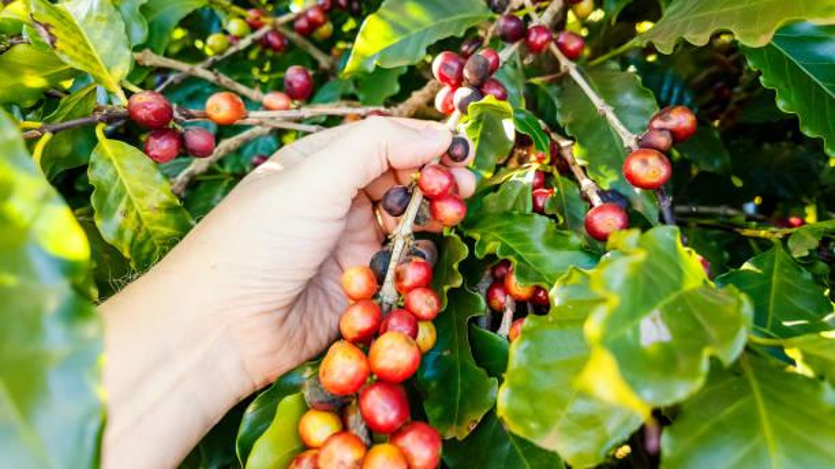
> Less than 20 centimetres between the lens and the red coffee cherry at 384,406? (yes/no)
no
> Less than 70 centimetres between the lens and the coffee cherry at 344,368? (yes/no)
yes
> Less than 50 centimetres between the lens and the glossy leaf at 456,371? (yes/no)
yes
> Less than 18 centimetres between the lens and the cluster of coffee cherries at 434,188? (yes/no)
no
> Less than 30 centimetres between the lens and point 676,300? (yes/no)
yes
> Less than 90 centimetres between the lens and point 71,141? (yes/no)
yes
